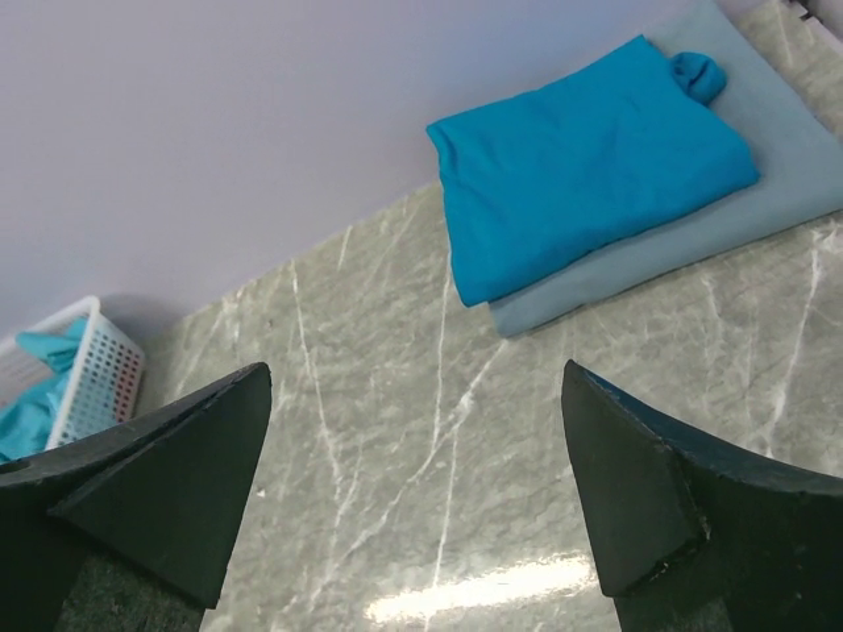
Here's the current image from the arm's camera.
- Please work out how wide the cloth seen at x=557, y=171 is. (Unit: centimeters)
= 20.9
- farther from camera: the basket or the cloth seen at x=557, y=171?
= basket
